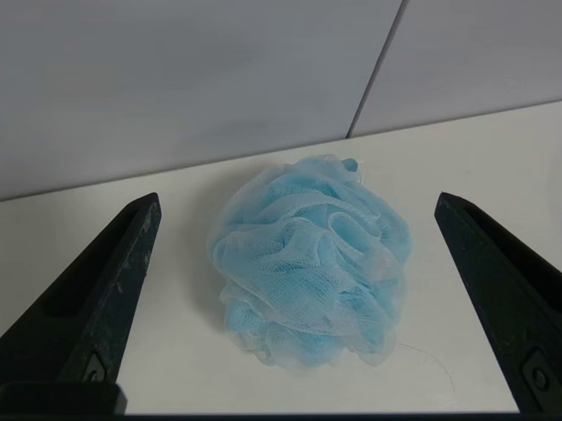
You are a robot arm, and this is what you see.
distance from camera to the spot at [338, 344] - 10 in
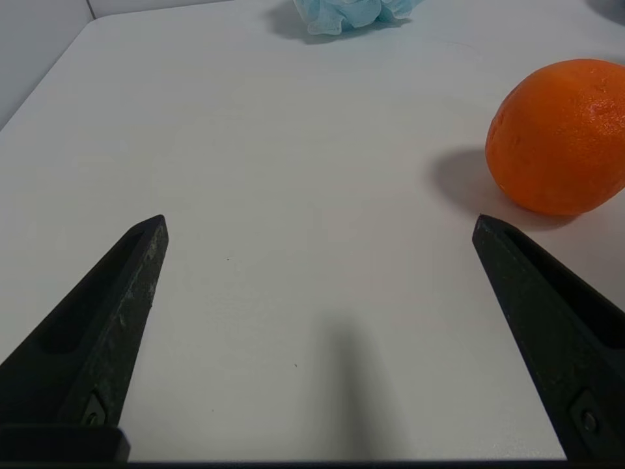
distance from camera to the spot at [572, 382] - 3 in
